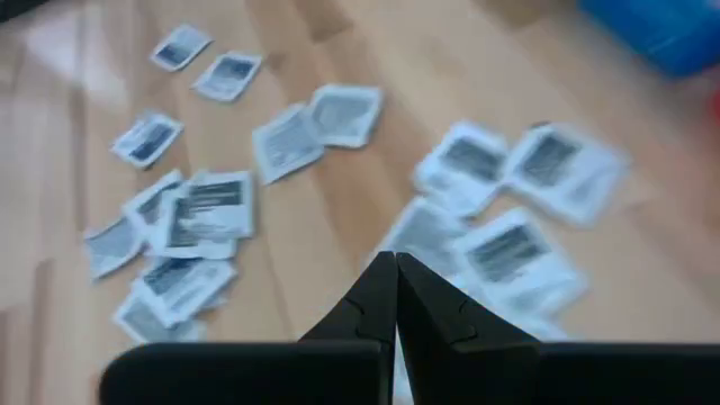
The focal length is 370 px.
Looking at this photo, what's the depth of the point at (276,82)? Roughly is fine.
=> Roughly 30 cm
From the viewpoint of this shot, is the point at (495,147) under 10 cm away? Reply YES or NO.
=> NO
What depth would a depth sensor at the camera report for the point at (194,259)? Roughly is fine.
=> Roughly 24 cm
Which of the point at (584,252) or the point at (180,377) is the shorter distance from the camera?
=> The point at (180,377)
closer to camera: the point at (385,129) or the point at (243,65)?
=> The point at (385,129)
How far would I have to move to get from the point at (584,252) to the point at (385,129) in a straight line? Roughly is fine.
=> Roughly 14 cm
